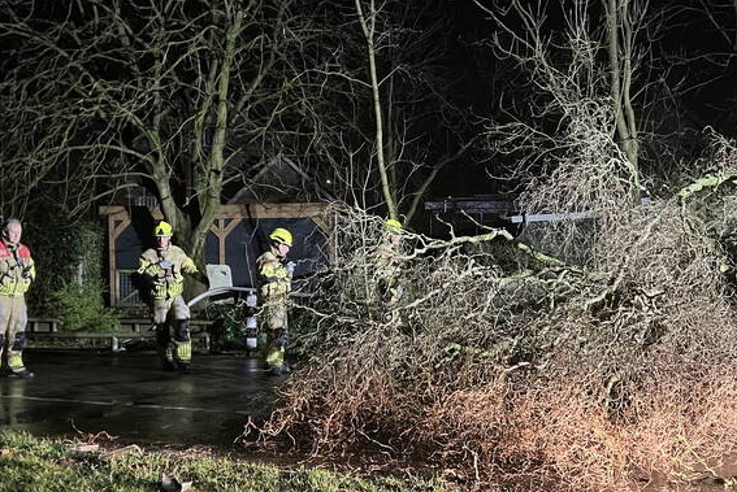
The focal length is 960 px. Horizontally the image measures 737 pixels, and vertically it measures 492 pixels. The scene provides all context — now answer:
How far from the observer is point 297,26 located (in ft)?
58.6

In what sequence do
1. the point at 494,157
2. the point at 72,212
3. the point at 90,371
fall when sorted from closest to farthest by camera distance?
1. the point at 90,371
2. the point at 494,157
3. the point at 72,212

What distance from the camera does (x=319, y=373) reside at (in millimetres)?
6921

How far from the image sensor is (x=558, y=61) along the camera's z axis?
12.5 metres

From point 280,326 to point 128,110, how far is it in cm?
603

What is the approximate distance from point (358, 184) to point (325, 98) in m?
3.87

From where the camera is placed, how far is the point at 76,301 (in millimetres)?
18690

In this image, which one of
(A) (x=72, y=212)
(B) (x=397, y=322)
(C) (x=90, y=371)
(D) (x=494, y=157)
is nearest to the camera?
(B) (x=397, y=322)

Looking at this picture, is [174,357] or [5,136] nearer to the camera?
[174,357]

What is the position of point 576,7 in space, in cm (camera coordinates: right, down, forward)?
(218, -251, 1009)

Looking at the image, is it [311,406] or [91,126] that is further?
[91,126]

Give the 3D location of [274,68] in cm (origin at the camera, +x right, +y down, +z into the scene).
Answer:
(-176, -337, 1850)

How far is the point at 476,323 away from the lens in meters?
6.58

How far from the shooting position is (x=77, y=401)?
982 cm

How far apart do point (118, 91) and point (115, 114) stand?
58 centimetres

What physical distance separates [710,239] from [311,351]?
313 centimetres

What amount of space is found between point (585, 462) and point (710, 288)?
186cm

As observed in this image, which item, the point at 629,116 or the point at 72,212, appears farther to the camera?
the point at 72,212

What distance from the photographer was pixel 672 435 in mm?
5789

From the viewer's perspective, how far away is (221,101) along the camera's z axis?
58.2 ft

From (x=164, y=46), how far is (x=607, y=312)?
40.5ft

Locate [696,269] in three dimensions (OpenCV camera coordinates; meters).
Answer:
(2.24, 0.16, 6.49)

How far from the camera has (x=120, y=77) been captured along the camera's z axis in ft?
57.4
